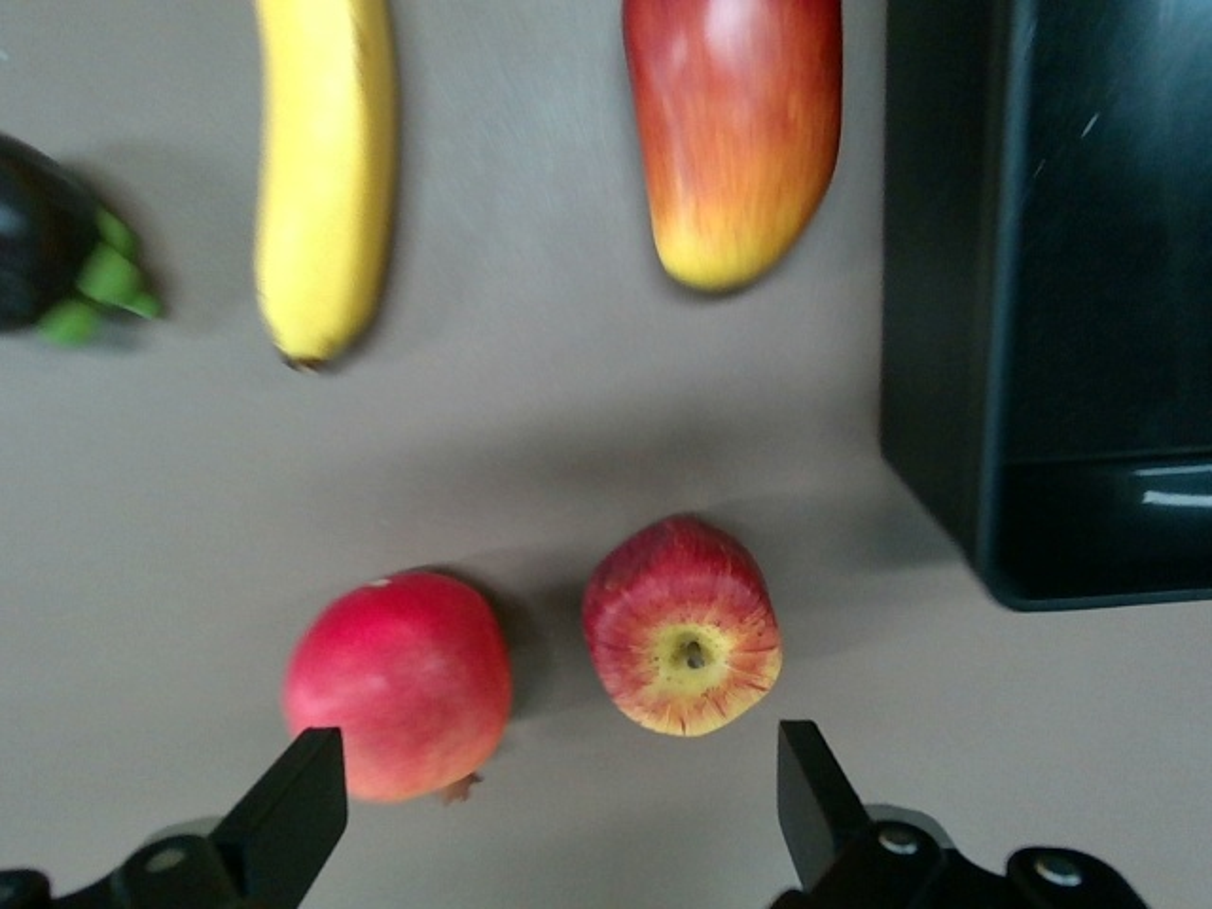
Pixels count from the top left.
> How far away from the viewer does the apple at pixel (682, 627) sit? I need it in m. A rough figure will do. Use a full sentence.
The camera sees the apple at pixel (682, 627) at a depth of 0.23 meters.
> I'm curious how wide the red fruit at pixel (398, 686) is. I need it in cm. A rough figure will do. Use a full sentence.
Edge to edge, the red fruit at pixel (398, 686) spans 8 centimeters.
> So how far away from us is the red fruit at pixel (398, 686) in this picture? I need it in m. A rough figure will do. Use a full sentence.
The red fruit at pixel (398, 686) lies at roughly 0.23 meters from the camera.
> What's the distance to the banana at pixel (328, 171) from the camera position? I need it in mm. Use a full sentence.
The banana at pixel (328, 171) is at a depth of 220 millimeters.
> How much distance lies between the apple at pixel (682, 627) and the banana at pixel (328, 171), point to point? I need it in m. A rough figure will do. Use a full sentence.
The banana at pixel (328, 171) lies at a distance from the apple at pixel (682, 627) of about 0.18 meters.
